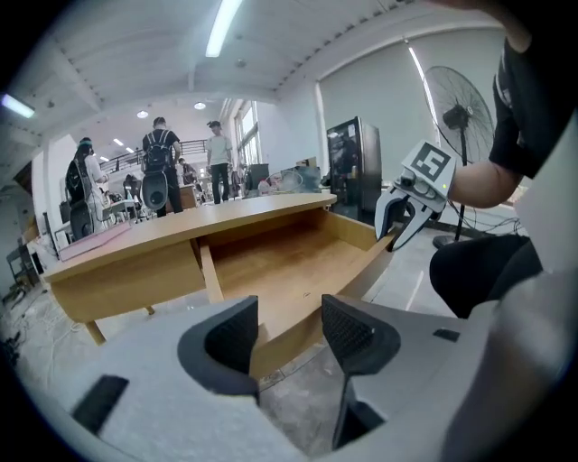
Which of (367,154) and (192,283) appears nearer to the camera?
(192,283)

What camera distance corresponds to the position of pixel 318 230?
0.40 m

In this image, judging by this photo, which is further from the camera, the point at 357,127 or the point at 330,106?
the point at 330,106

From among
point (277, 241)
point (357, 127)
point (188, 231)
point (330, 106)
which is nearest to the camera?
point (188, 231)

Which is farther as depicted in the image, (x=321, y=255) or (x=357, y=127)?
(x=357, y=127)

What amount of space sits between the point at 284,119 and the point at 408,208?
3545 mm

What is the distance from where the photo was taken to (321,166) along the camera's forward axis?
7.662ft

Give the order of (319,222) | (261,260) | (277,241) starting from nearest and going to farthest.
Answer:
(261,260) < (277,241) < (319,222)

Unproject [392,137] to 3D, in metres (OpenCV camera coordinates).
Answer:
(1.421, -1.245, 1.381)

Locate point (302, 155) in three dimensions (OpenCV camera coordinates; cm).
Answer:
(30.4, -150.7, 260.6)

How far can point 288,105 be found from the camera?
2446 millimetres

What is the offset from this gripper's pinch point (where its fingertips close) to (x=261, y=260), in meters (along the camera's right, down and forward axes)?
(-0.064, 0.014, 0.170)

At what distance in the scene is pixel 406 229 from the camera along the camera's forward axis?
19.4 cm

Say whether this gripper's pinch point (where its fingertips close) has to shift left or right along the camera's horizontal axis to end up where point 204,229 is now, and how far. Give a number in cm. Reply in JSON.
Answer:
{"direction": "left", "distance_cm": 14.2}

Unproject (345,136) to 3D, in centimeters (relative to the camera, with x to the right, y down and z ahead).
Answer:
(52.1, -83.9, 105.1)

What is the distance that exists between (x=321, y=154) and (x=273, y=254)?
2.48 meters

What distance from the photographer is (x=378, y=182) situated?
1.19 metres

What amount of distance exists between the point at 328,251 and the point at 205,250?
0.26 meters

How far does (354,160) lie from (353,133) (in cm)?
23.2

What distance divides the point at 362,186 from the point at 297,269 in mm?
1133

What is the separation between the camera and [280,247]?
1.058ft

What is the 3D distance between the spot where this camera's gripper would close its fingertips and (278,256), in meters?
0.18

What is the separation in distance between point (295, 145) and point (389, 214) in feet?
9.93

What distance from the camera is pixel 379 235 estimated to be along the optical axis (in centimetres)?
22.6

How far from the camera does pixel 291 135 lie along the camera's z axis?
2.71 meters

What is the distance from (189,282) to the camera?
0.738 feet

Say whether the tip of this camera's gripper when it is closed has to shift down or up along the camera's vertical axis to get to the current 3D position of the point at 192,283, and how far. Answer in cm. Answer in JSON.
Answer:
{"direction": "down", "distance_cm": 5.8}
